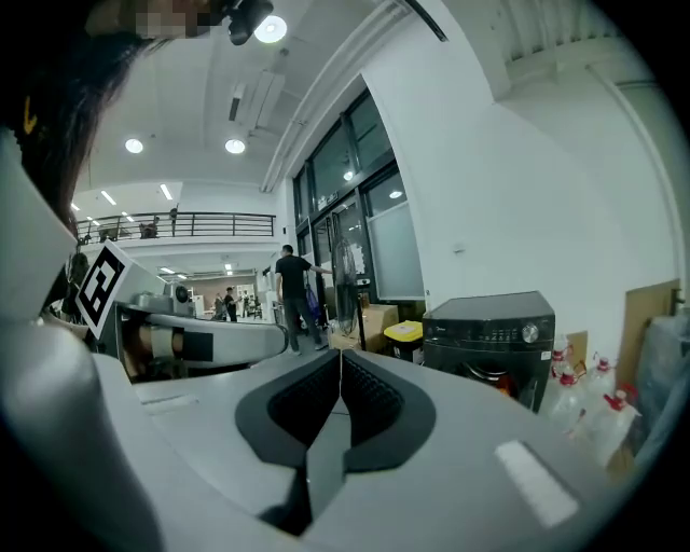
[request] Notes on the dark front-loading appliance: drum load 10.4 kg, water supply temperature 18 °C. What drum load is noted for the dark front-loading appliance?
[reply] The noted drum load is 10.4 kg.
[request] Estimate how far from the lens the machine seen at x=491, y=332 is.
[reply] The distance from the camera to the machine seen at x=491, y=332 comes out to 48 centimeters.
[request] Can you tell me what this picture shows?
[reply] A wide-angle view past a gripper's black fingertips shows a bright, high-ceilinged indoor space with a dark front-loading appliance, clear plastic jugs with red tops, and a person in dark clothes standing near tall windows.
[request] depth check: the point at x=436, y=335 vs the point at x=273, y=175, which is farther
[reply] As for the point at x=436, y=335 and the point at x=273, y=175, the farther away is the point at x=273, y=175.
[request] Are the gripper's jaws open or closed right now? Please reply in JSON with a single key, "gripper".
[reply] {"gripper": "closed"}
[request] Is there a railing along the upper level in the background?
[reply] Yes, there is.
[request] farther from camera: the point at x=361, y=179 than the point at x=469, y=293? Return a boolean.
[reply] True
